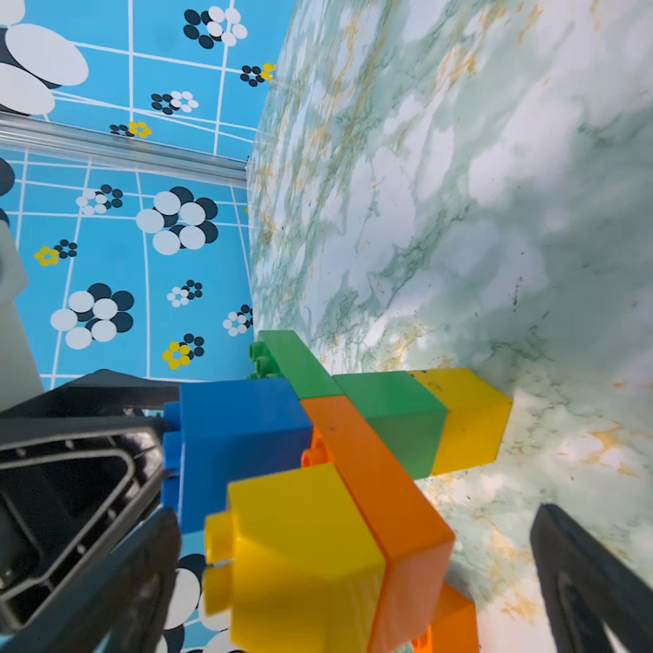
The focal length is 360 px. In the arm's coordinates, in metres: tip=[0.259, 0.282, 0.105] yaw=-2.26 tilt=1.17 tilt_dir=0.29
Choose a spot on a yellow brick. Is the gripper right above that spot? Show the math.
Yellow brick: pixel (295, 525)
Where the gripper would land: (348, 527)
Gap right in the picture ~ 0.007 m, ignoring height (the point only appears left of the landing spot because of the viewpoint)
Gap up in the picture ~ 0.006 m
Picture right, in the arm's axes = (cos(yaw), sin(yaw)) = (cos(-2.26), sin(-2.26)) = (-0.636, -0.772)
Picture up, in the arm's axes = (-sin(yaw), cos(yaw)) = (0.772, -0.636)
Move = gap right * picture right + gap up * picture up = 0.007 * (-0.636, -0.772) + 0.006 * (0.772, -0.636) = (0.000, -0.009) m
Goal = tip + move = (0.259, 0.282) + (0.000, -0.009) = (0.259, 0.273) m
Distance to move = sqrt(0.000**2 + (-0.009)**2) = 0.009 m
Lined up (within 0.02 m)? 0.009 < 0.02, so yes
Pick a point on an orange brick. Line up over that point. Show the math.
Orange brick: pixel (374, 469)
Where the gripper would land: (348, 527)
Gap right in the picture ~ -0.002 m
Gap up in the picture ~ 0.012 m
Picture right, in the arm's axes = (cos(yaw), sin(yaw)) = (cos(-2.26), sin(-2.26)) = (-0.636, -0.772)
Picture up, in the arm's axes = (-sin(yaw), cos(yaw)) = (0.772, -0.636)
Move = gap right * picture right + gap up * picture up = -0.002 * (-0.636, -0.772) + 0.012 * (0.772, -0.636) = (0.011, -0.006) m
Goal = tip + move = (0.259, 0.282) + (0.011, -0.006) = (0.270, 0.276) m
Distance to move = sqrt(0.011**2 + (-0.006)**2) = 0.013 m
Lined up before moving (within 0.02 m)? 0.013 < 0.02, so yes
